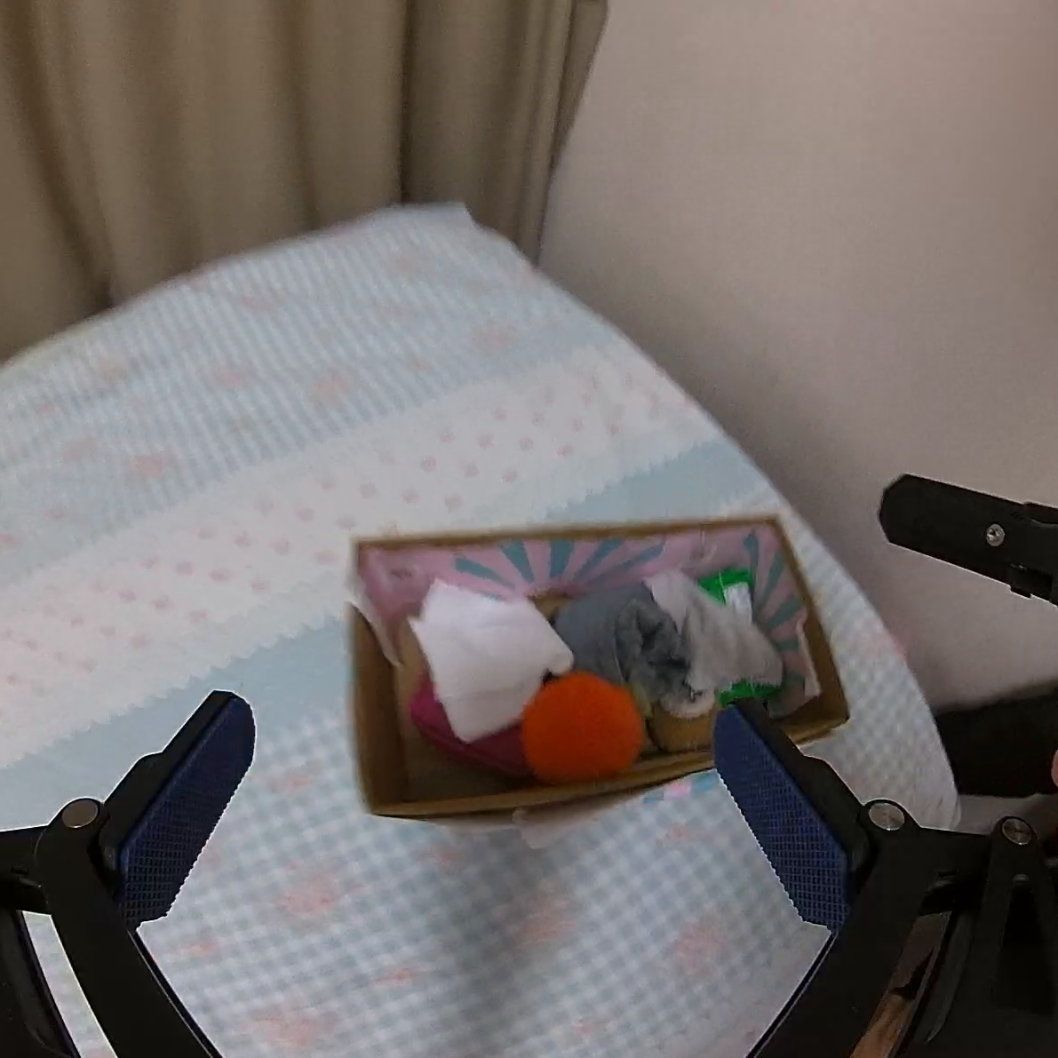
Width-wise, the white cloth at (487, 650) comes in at 88 mm.
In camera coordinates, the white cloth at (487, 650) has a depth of 362 mm.
